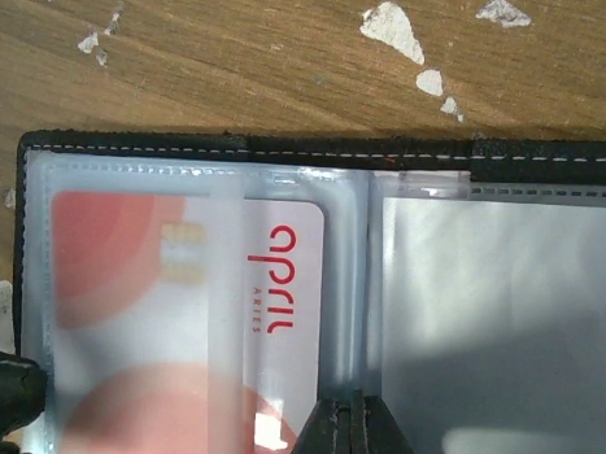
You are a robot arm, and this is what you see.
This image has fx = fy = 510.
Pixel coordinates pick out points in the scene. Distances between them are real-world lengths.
The distance of the spot at (247, 43) from the spot at (554, 161) is about 0.061 meters.
distance from the spot at (283, 8) to the spot at (203, 424) is roughly 0.079 meters
In camera coordinates, the spot at (247, 43) has a depth of 0.102 meters.
